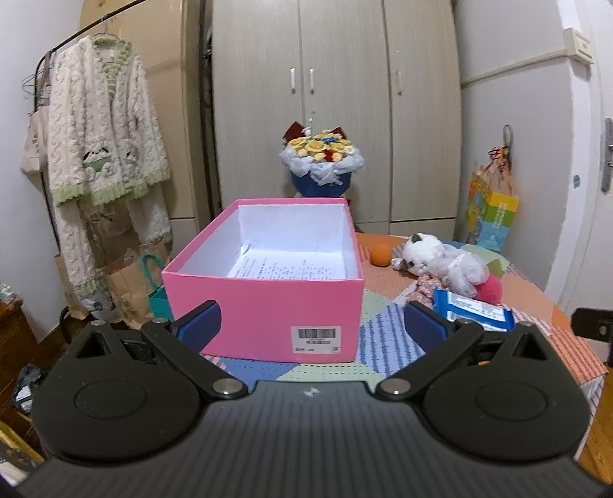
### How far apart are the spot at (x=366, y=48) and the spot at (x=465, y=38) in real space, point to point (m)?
0.507 m

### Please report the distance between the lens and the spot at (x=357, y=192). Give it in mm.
1153 mm

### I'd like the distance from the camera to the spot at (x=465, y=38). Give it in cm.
91.8 cm

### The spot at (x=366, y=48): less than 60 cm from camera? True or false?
False

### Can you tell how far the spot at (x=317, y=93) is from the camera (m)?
1.004 m

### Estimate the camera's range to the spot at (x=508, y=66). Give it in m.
0.678 m

